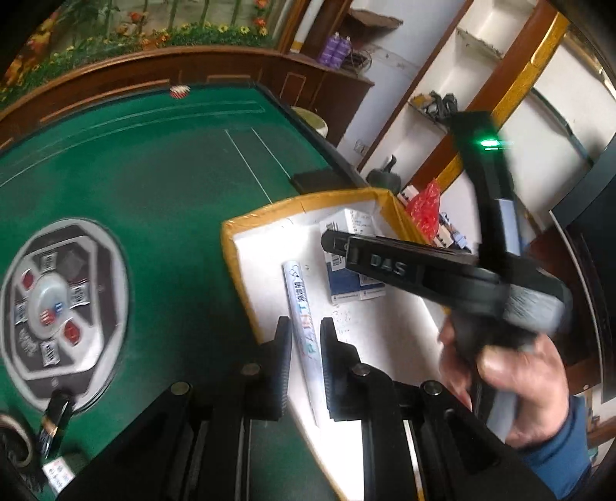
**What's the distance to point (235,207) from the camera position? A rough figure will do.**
Roughly 0.24 meters.

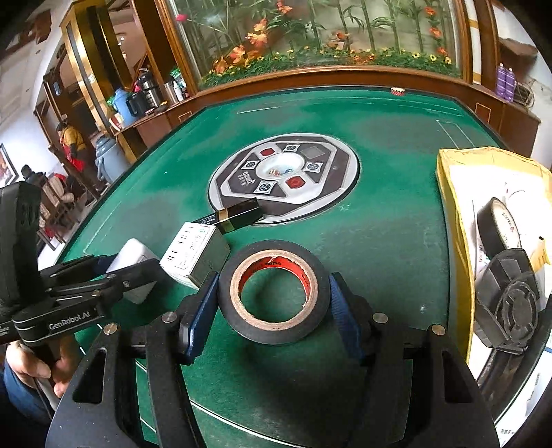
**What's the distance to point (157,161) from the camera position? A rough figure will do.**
Roughly 0.41 meters.

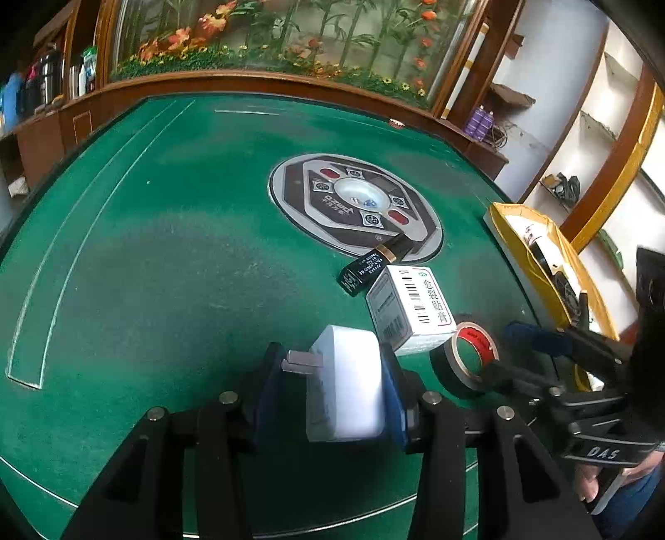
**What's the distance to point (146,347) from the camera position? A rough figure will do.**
Roughly 0.11 meters.

